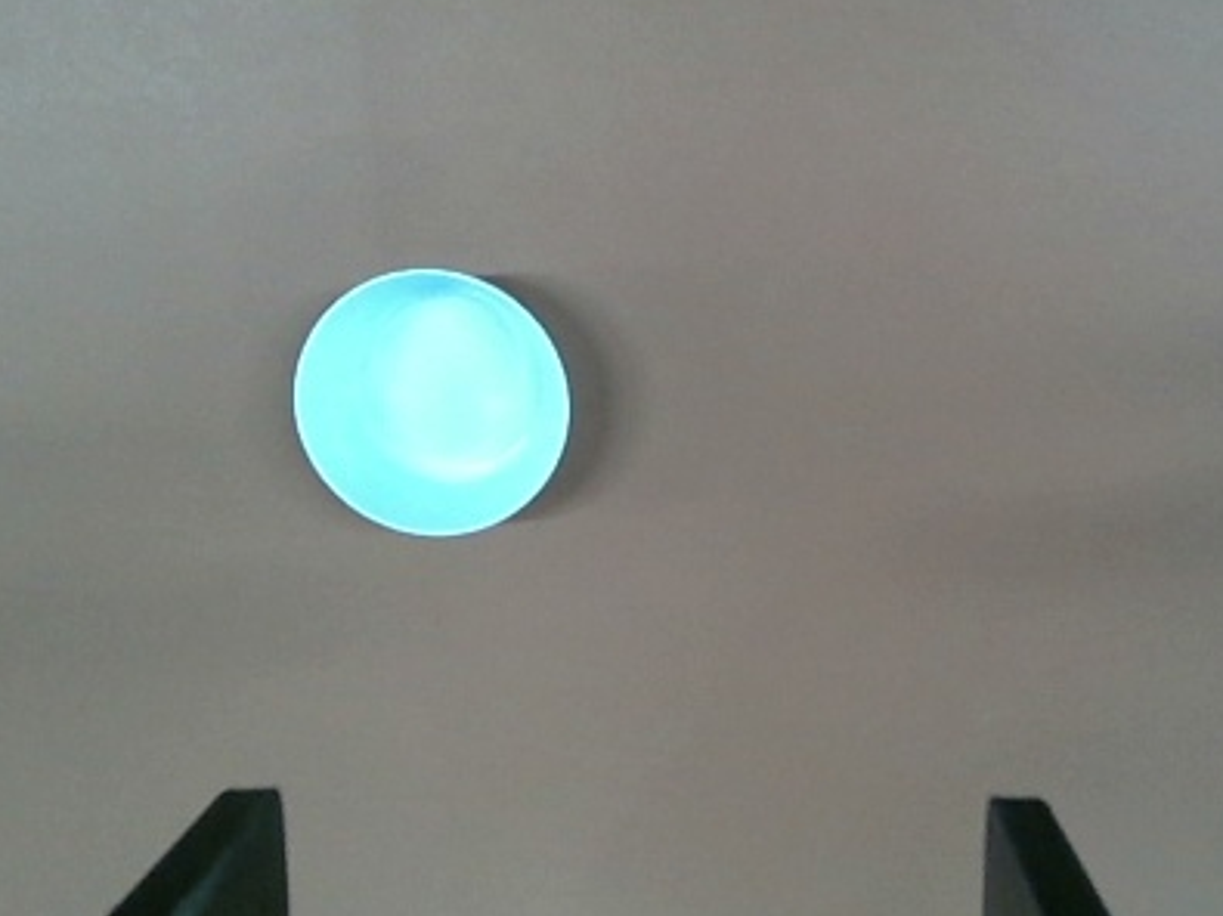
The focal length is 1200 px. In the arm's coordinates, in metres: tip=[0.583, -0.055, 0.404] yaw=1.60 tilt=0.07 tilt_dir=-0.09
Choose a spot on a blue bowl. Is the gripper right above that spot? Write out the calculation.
Blue bowl: at (431, 406)
Where the gripper would land: (701, 360)
Offset right in the image ≈ -0.127 m
Offset up in the image ≈ -0.020 m
Image right, in the arm's axes = (cos(yaw), sin(yaw)) = (cos(1.60), sin(1.60)) = (-0.029, 1.000)
Image up, in the arm's axes = (-sin(yaw), cos(yaw)) = (-1.000, -0.029)
Move = offset right × image right + offset up × image up = -0.127 × (-0.029, 1.000) + (-0.020) × (-1.000, -0.029) = (0.024, -0.126) m
New position = tip + move = (0.583, -0.055) + (0.024, -0.126) = (0.607, -0.181) m
Distance to move = √(0.024² + (-0.126)²) = 0.128 m
Lined up (within 0.02 m)? 0.128 ≥ 0.02, so no
